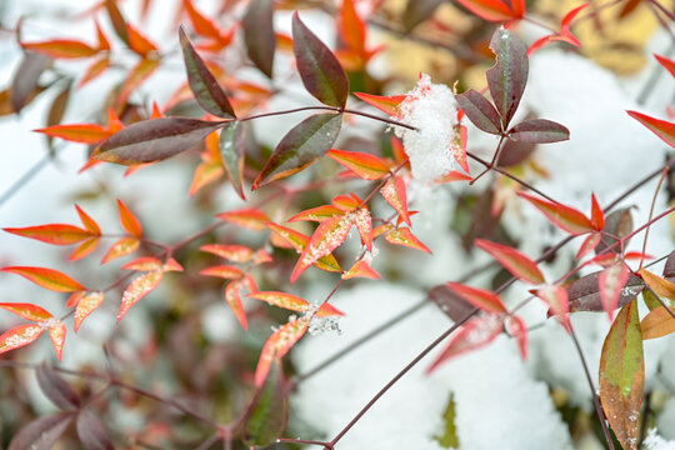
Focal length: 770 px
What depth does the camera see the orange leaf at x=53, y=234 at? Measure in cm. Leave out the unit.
31.6
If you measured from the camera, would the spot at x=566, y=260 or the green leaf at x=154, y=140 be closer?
green leaf at x=154, y=140
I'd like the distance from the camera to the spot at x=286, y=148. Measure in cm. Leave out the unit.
26.6
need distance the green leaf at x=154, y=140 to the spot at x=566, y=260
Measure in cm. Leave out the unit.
21.6
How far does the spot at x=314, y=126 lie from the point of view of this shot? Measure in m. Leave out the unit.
0.270
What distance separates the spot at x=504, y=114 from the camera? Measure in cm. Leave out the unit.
27.1
